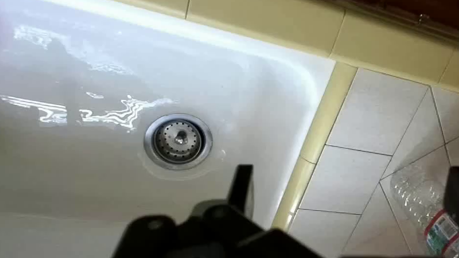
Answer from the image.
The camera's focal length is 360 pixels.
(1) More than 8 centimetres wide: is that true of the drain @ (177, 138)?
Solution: Yes.
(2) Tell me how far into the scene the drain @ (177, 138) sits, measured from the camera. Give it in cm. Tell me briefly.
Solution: About 61.3 centimetres.
